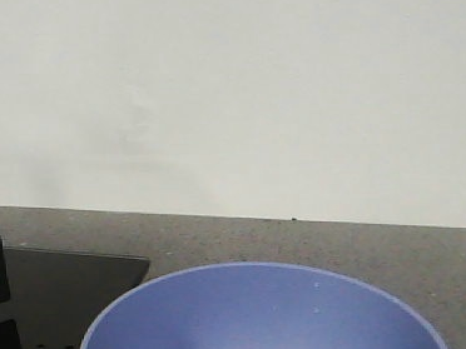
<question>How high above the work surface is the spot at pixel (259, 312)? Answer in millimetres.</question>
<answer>About 49 millimeters.</answer>
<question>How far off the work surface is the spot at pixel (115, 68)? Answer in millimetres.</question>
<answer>About 131 millimeters.</answer>
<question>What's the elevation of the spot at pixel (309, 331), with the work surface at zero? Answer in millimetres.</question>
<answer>About 44 millimeters.</answer>
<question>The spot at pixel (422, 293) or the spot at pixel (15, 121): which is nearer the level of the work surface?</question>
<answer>The spot at pixel (422, 293).</answer>
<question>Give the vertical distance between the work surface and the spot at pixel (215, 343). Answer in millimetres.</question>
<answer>About 32 millimeters.</answer>
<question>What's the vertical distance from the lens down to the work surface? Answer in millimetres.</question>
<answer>About 222 millimeters.</answer>
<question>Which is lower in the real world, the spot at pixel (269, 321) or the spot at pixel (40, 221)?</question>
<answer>The spot at pixel (40, 221).</answer>
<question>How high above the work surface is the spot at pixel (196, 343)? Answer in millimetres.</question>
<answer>About 33 millimeters.</answer>
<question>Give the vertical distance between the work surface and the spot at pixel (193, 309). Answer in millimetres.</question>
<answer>About 52 millimeters.</answer>
